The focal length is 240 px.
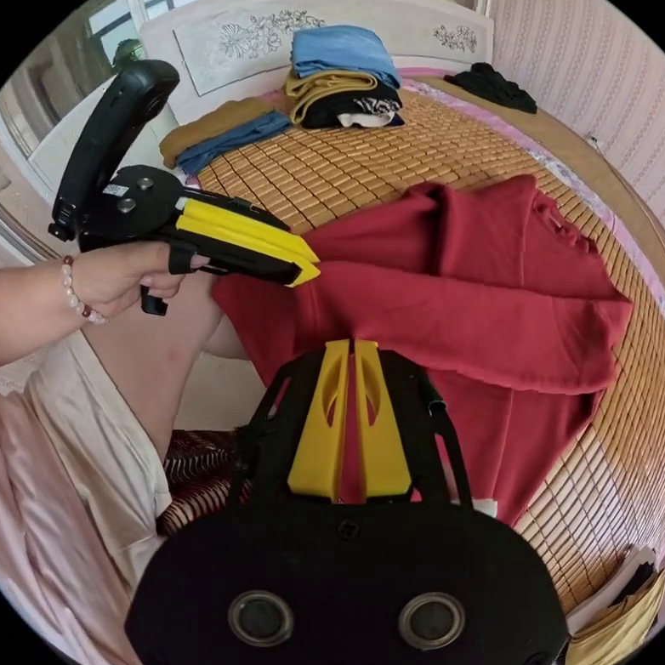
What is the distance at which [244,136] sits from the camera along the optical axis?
18.32 inches

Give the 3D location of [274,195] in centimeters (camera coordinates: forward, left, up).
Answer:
(39.8, 11.1, 25.4)

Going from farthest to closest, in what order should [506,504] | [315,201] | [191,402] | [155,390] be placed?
[191,402], [315,201], [155,390], [506,504]

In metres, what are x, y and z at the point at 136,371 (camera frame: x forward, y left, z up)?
(0.247, 0.254, -0.047)

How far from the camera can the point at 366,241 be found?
12.68 inches

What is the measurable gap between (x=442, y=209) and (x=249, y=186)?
365mm

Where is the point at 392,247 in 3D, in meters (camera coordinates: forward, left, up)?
(0.318, -0.083, 0.120)

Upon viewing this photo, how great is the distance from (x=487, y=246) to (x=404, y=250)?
0.444 ft

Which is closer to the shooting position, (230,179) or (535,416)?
(535,416)

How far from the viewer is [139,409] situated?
0.241 meters

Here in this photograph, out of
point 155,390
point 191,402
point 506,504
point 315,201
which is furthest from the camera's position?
point 191,402

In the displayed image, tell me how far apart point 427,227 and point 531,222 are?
24.2 centimetres

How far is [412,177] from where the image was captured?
398 millimetres

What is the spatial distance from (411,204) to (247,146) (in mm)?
471

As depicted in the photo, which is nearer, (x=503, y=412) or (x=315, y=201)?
(x=503, y=412)

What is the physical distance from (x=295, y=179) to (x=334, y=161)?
0.093 m

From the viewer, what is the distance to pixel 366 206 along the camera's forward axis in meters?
0.368

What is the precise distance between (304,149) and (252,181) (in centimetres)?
14.9

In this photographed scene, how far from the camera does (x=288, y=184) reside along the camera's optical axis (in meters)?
0.408

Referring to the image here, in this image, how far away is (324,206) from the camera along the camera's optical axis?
14.79 inches

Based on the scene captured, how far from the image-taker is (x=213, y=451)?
436mm

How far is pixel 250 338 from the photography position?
0.297 meters

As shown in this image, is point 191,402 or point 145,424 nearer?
point 145,424
